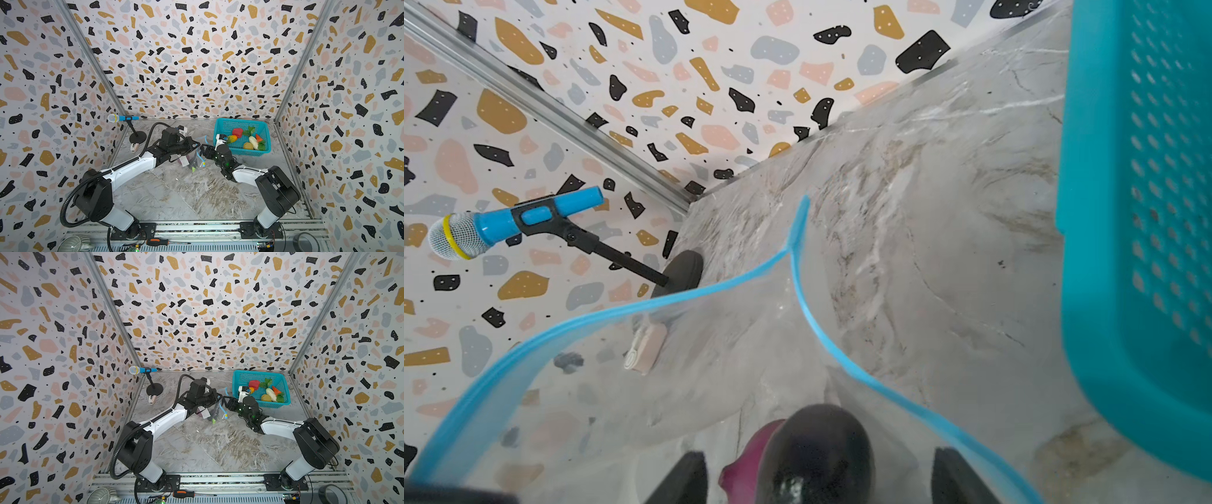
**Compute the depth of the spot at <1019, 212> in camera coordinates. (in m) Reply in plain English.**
0.257 meters from the camera.

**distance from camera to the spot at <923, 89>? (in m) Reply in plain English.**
Approximately 0.400 meters.

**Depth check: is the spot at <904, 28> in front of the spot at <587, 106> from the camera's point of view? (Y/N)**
Y.

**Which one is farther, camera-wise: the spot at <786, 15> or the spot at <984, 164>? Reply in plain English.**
That's the spot at <786, 15>.

